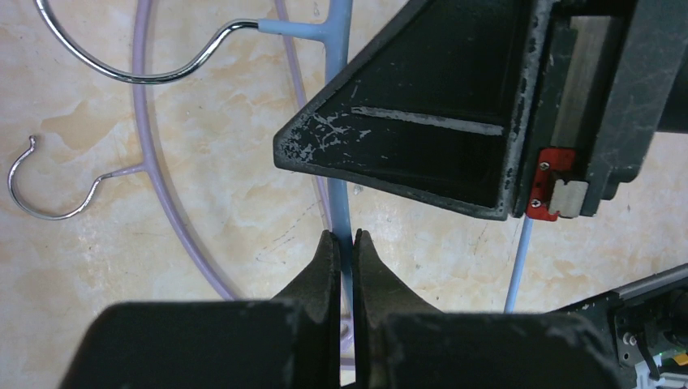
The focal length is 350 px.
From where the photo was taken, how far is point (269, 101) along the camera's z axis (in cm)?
26.8

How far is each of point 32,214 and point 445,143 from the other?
0.265 metres

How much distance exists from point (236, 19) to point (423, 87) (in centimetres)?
21.4

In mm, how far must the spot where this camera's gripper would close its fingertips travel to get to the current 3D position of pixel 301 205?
137

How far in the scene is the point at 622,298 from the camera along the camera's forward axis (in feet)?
1.272

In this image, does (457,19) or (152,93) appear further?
(152,93)

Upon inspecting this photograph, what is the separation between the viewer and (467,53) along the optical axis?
9.3 centimetres

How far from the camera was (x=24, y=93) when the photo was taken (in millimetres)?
224

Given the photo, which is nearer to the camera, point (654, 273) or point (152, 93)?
point (152, 93)

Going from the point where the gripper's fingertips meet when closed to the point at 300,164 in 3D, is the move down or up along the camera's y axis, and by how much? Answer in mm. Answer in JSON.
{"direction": "up", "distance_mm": 30}

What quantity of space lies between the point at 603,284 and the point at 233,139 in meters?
0.409

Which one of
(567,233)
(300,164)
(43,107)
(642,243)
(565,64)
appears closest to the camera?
(565,64)

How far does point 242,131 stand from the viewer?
0.866 ft

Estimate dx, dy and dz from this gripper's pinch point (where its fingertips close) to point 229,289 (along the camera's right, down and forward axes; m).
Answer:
(-0.092, 0.054, 0.119)

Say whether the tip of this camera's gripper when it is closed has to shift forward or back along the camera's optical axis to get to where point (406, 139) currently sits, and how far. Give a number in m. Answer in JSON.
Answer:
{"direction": "back", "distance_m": 0.043}

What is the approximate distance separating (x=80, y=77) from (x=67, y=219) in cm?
9.6

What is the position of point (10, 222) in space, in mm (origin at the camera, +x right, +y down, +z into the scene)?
(-221, 18, 226)

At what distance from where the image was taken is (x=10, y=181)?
223mm

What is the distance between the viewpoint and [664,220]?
404 mm

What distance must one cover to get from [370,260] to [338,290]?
0.080ft

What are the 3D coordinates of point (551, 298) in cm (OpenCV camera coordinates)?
(20.9, 10.8, 36.0)

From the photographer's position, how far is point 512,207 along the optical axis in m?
0.093

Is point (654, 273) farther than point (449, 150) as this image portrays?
Yes

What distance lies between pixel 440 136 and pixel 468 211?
0.023m

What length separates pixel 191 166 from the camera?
255 mm

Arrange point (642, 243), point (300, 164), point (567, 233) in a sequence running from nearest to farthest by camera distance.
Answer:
point (300, 164)
point (567, 233)
point (642, 243)

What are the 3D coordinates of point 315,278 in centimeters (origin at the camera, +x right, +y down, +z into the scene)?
(-0.9, 2.2, 9.2)
